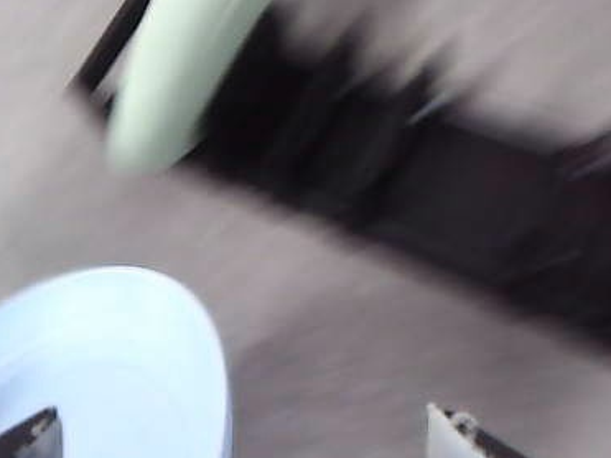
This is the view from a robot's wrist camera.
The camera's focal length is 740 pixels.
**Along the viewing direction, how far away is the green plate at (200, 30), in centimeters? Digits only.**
40.8

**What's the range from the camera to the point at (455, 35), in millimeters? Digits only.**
554

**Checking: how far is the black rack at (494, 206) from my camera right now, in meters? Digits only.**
0.488

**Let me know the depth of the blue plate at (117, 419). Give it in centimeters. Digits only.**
29.0

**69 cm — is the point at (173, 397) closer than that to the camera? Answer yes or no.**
yes

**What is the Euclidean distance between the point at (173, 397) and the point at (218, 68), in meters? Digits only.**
0.247

